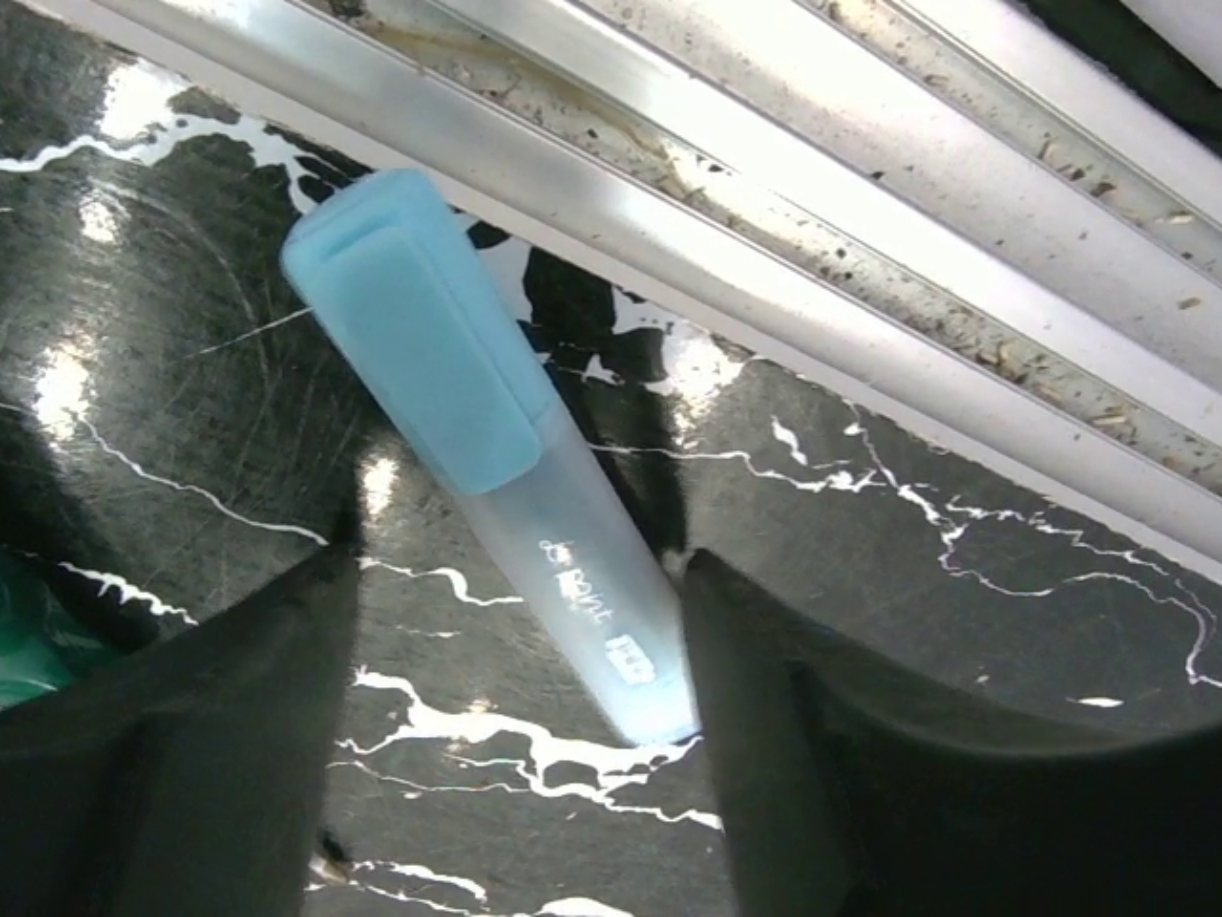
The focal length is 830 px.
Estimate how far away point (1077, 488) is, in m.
0.174
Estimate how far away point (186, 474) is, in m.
0.139
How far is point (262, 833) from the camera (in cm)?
9.8
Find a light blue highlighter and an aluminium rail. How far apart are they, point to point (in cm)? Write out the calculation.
Light blue highlighter: pixel (468, 394), depth ≈ 11.9 cm
Aluminium rail: pixel (881, 251), depth ≈ 14.4 cm
Offset across the image ≈ 7.6 cm
Depth offset = 14.4 - 11.9 = 2.5 cm
Total distance = sqrt(offset across the image^2 + depth offset^2) = sqrt(7.6^2 + 2.5^2) = 8.0 cm
